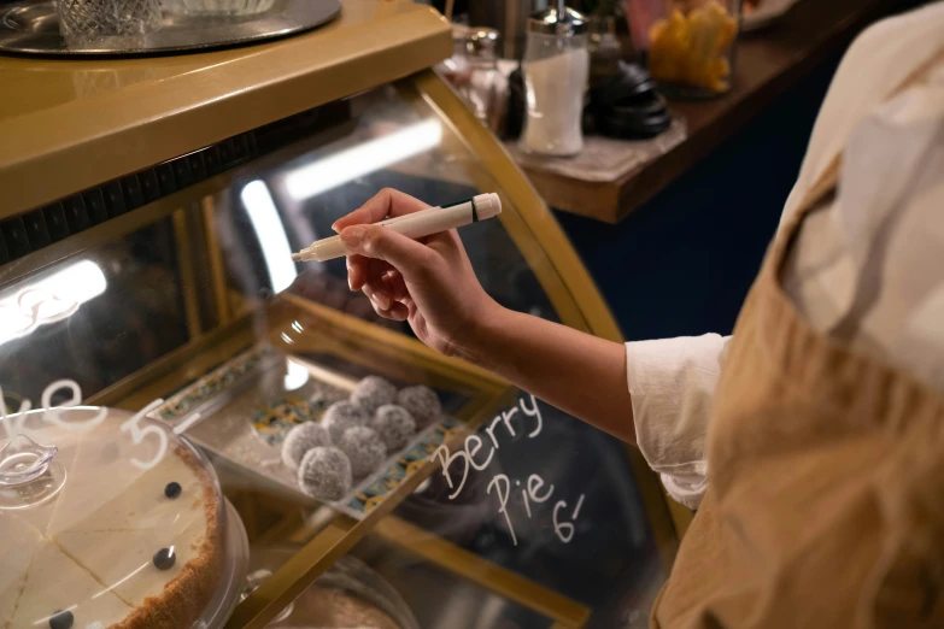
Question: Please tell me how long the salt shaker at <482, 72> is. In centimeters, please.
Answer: My estimate is 9.4 cm.

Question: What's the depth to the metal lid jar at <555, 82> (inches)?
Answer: About 46.5 in from the camera.

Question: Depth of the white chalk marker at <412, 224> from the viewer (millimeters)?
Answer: The white chalk marker at <412, 224> sits about 751 mm away.

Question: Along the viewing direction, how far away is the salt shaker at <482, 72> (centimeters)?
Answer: I'd estimate 121.5 cm.

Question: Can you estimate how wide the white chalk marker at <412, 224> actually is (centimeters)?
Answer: Somewhere near 1.5 cm.

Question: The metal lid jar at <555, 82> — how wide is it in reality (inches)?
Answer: I'd put it at 2.3 in.

